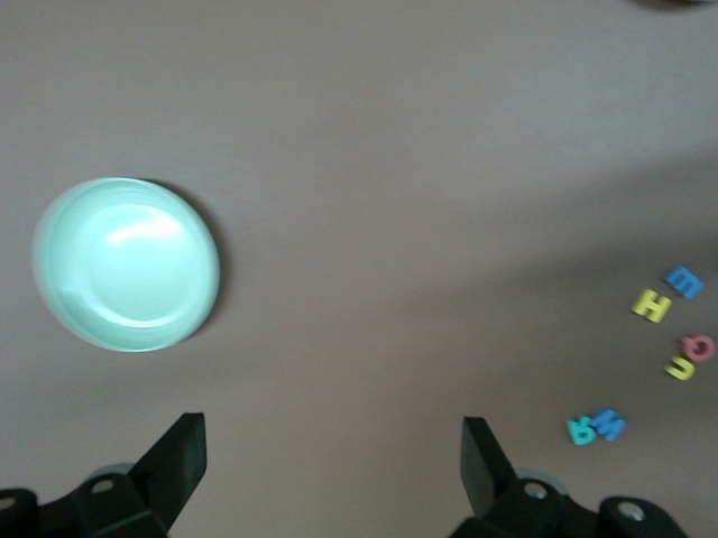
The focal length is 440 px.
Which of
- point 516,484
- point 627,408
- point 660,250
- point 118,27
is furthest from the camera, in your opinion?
point 627,408

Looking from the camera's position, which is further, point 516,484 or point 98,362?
point 98,362

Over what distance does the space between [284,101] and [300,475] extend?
0.458 metres

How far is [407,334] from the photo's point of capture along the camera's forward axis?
1.721ft

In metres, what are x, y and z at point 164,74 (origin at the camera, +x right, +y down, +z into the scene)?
(-0.218, -0.219, 0.474)

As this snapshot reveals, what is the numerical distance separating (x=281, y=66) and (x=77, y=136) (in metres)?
0.243

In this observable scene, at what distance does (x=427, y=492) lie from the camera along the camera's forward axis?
22.09 inches

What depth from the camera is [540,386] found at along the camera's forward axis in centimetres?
53.7

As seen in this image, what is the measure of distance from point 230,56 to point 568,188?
405 millimetres

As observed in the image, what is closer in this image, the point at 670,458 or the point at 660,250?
the point at 660,250

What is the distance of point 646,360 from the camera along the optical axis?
20.98 inches

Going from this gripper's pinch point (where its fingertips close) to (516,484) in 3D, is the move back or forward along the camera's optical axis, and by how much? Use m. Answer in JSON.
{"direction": "back", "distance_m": 0.059}

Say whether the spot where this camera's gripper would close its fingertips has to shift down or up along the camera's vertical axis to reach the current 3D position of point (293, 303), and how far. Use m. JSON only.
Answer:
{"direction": "up", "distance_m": 0.027}

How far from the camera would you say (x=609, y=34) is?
46.7 centimetres

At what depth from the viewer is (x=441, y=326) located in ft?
1.716

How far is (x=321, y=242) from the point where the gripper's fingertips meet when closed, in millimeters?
357

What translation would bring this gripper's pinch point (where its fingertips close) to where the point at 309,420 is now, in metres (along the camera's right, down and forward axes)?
(-0.057, 0.122, 0.380)

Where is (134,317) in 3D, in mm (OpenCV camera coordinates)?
(-273, 53, 516)

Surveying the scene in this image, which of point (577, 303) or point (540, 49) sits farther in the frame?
point (577, 303)

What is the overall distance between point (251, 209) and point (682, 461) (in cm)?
62.8

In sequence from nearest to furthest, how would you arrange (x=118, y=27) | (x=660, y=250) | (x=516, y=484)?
(x=516, y=484)
(x=118, y=27)
(x=660, y=250)

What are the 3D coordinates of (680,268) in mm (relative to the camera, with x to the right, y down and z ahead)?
(375, -6, 508)

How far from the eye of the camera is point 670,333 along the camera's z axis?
1.729 feet

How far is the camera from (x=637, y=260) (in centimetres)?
51.1

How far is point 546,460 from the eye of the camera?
55.4cm

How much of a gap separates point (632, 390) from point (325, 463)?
1.301 ft

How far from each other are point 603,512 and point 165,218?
0.501m
